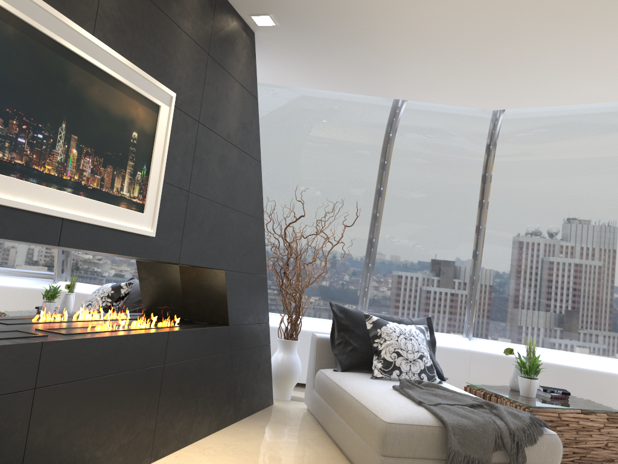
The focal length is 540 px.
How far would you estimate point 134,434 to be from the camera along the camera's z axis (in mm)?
2906

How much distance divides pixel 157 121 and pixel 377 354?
8.39 ft

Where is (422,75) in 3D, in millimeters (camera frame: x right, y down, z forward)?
(912, -1262, 4314)

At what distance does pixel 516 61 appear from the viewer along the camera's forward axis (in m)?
3.88

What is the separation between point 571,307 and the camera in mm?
5819

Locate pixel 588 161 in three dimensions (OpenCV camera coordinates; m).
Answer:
(2.89, -0.73, 5.53)

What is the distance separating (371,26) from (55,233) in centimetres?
246

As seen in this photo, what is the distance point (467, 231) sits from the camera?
622 centimetres

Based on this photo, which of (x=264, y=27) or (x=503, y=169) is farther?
(x=503, y=169)

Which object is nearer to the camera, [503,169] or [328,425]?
[328,425]

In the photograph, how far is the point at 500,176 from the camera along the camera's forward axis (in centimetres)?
601

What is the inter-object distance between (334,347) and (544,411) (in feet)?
5.60

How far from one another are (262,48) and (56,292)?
2416 mm

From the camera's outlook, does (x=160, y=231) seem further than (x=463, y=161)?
No

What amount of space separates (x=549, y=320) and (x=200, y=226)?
14.3ft

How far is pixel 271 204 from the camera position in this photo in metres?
6.17

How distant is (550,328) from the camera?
19.6 feet

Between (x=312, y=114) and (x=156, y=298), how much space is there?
9.91 ft

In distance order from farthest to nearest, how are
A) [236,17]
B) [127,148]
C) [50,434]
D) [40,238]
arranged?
[236,17] → [127,148] → [50,434] → [40,238]

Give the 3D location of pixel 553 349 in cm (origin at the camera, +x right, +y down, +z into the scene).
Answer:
(273, 131, 598)

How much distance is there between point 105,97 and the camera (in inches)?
97.1

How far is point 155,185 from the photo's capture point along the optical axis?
9.45 ft

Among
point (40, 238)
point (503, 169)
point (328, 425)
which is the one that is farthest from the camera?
point (503, 169)
